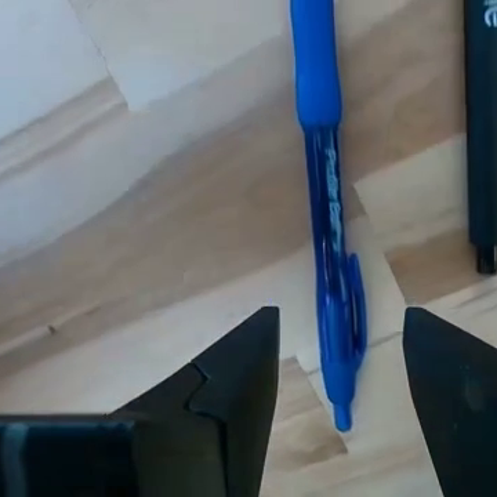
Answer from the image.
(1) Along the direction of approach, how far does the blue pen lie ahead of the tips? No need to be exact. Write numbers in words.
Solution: one inch
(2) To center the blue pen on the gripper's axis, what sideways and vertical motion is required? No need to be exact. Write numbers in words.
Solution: zero inches left, then two inches up
